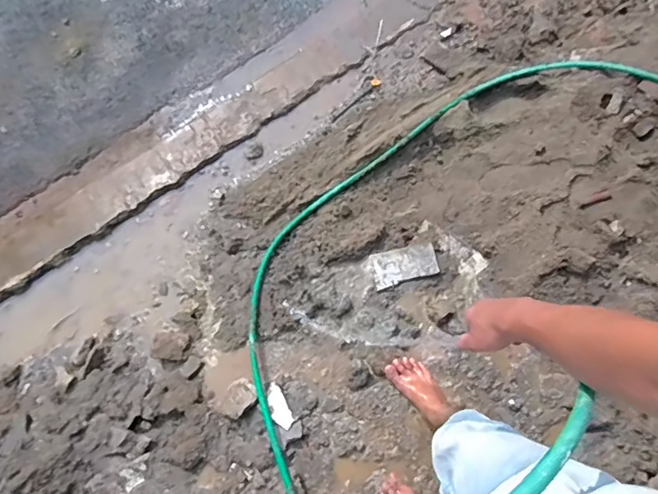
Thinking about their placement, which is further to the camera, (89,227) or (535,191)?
(89,227)

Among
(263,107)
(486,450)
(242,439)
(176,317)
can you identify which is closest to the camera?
(486,450)

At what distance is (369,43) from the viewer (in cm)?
176.7

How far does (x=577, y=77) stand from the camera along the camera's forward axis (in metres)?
1.56

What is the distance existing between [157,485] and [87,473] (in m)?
0.21

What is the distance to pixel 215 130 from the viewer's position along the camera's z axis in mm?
1717

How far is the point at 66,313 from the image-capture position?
62.58 inches

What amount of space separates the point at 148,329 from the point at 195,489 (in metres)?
0.50

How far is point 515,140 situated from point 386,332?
0.72 metres

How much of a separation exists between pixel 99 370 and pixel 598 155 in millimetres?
1608

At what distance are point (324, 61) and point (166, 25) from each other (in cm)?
59.3

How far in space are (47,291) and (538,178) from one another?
1.55m

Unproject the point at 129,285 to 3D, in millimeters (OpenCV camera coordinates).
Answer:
(-637, 126, 1619)

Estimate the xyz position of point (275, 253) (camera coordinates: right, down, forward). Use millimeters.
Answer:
(-162, 23, 1523)

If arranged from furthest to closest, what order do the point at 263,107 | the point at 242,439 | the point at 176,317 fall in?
the point at 263,107, the point at 176,317, the point at 242,439

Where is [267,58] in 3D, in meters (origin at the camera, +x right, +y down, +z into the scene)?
(-0.214, -0.662, 1.809)

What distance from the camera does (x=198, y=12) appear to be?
185.7 centimetres

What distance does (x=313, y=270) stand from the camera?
1475mm

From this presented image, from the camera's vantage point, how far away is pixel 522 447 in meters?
0.74

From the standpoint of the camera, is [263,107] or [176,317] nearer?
[176,317]

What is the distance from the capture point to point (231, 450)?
1359 millimetres

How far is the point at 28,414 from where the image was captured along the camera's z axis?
55.79 inches

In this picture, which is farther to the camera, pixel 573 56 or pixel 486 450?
pixel 573 56
